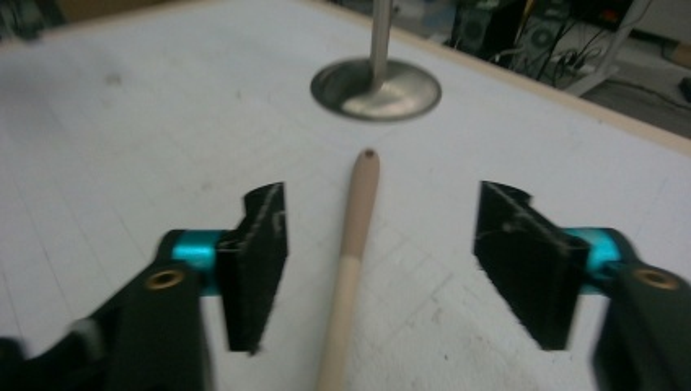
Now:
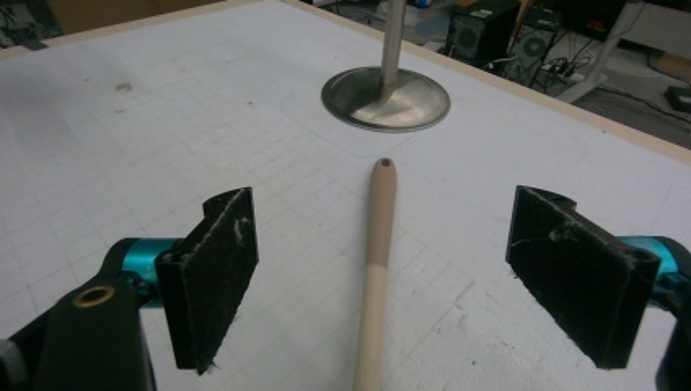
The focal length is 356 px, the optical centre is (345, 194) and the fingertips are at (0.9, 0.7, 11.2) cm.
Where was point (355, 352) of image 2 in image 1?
[322, 345]
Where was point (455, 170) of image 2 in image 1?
[442, 161]
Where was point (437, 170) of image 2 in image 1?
[423, 161]
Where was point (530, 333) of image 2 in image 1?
[507, 327]
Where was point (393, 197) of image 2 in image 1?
[374, 189]
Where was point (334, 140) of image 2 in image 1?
[320, 132]
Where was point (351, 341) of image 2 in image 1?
[320, 334]
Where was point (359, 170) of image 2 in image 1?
[342, 161]
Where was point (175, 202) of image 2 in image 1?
[155, 193]
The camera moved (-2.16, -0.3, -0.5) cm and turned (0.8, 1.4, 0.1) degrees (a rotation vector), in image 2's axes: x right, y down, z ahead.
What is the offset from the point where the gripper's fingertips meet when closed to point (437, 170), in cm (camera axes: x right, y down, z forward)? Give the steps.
Match in image 1: (423, 161)
Lens distortion: small
Corrected for the turn = (423, 161) rotated by (-0.8, -1.4, -0.1) degrees = (414, 166)
Parallax in x = 414 - 437 = -23 px
Pixels from centre = 414 - 345 = 69 px
Depth = (focal length · move right - pixels from centre · move ahead) / parallax = (356 · (-2.16) - 69 · (-0.5)) / (-23) = (-768.96 - (-34.5)) / (-23) = -734.46 / (-23) = 31.9 cm
Right of the camera = (x - centre x) · depth / focal length = (437 - 345) · 31.9 / 356 = 8.2 cm
Down from the camera = (y - centre y) · depth / focal length = (170 - 194) · 31.9 / 356 = -2.2 cm
From the fingertips = (right, down, depth) - fingertips = (8.2, -2.2, 31.9) - (0.9, 0.7, 11.2) = (7.3, -2.9, 20.7) cm
Between the fingers? no
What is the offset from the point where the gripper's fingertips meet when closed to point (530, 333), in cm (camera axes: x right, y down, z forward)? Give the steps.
Match in image 1: (507, 327)
Lens distortion: small
Corrected for the turn = (507, 327) rotated by (-0.8, -1.4, -0.1) degrees = (498, 331)
Parallax in x = 498 - 530 = -32 px
Pixels from centre = 498 - 345 = 153 px
Depth = (focal length · move right - pixels from centre · move ahead) / parallax = (356 · (-2.16) - 153 · (-0.5)) / (-32) = (-768.96 - (-76.5)) / (-32) = -692.46 / (-32) = 21.6 cm
Right of the camera ≈ 11.4 cm
Down from the camera ≈ 8.5 cm
From the fingertips = (right, down, depth) - fingertips = (11.4, 8.5, 21.6) - (0.9, 0.7, 11.2) = (10.5, 7.8, 10.4) cm
Between the fingers? no
